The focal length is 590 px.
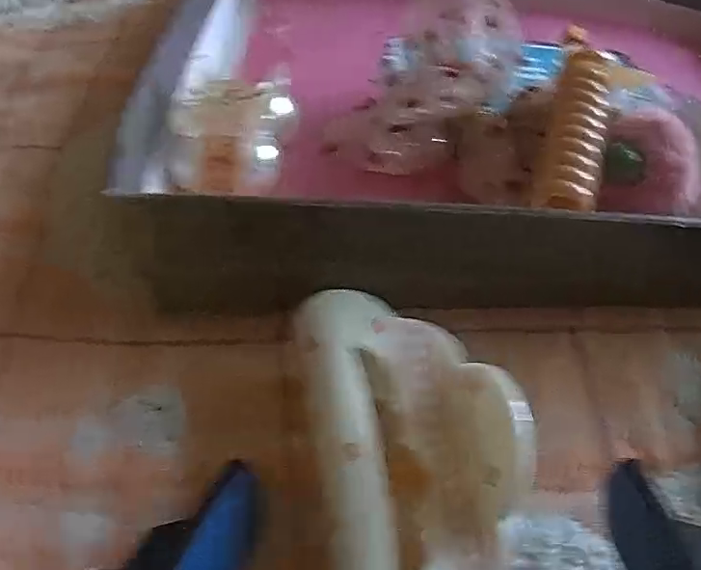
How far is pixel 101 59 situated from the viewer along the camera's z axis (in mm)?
232

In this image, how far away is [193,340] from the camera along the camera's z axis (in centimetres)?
14.5

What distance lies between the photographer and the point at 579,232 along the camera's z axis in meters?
0.132

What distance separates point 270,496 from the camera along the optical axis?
0.399 ft

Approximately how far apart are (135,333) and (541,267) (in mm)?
104

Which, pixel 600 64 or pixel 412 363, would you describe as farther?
pixel 600 64

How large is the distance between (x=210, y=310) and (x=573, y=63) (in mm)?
134

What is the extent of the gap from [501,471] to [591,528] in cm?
4.4

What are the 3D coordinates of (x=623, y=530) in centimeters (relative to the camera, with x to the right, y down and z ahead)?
(4.9, 4.5, 9.3)

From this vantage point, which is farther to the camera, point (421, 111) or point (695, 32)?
point (695, 32)

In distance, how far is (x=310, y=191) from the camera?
0.591 ft

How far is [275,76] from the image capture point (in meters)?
0.230

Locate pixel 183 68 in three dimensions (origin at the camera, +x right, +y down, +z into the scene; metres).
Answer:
(-0.058, -0.073, 0.187)

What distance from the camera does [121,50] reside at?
23.8cm

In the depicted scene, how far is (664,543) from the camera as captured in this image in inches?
3.04

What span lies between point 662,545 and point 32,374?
14.3 centimetres

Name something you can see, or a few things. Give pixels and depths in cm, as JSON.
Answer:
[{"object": "shallow grey box", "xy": [526, 280], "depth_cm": 14.6}]
